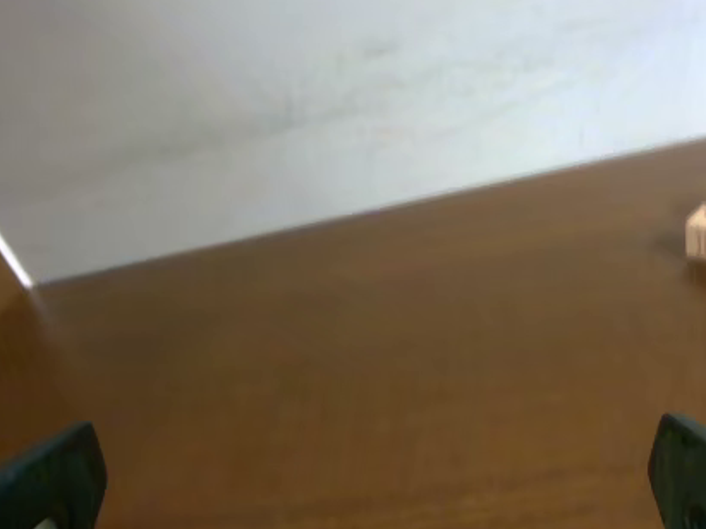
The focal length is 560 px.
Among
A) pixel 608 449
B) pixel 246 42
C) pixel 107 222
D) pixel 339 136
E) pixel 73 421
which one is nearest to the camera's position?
pixel 608 449

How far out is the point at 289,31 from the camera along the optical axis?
555 mm

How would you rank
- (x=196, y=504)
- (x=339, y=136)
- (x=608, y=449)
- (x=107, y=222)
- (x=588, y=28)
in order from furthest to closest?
(x=107, y=222), (x=339, y=136), (x=588, y=28), (x=196, y=504), (x=608, y=449)

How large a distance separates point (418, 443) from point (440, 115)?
36.8cm

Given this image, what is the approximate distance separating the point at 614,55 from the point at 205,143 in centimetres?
43.8

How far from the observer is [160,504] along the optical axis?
0.348 metres

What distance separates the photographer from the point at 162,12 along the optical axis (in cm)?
56.1

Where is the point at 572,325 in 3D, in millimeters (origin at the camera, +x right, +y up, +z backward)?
(151, -42, -375)

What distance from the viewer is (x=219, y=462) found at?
36.4 centimetres

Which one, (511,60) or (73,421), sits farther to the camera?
(511,60)

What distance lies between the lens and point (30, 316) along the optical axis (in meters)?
0.664

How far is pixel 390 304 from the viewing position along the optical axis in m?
0.463

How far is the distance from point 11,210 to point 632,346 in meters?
0.706

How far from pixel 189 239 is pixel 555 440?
51.6 cm

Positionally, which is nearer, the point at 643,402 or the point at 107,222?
the point at 643,402

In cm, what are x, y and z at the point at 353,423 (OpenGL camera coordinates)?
(0.1, -10.1, -35.9)

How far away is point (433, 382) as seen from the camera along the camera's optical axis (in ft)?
1.207

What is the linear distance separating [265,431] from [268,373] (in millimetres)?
63

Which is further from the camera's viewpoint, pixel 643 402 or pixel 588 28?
pixel 588 28

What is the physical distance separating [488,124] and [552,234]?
0.159 m

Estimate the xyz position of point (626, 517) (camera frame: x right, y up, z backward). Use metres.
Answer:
(0.126, -0.117, -0.252)

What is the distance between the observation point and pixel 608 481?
270mm

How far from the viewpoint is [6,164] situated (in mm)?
671
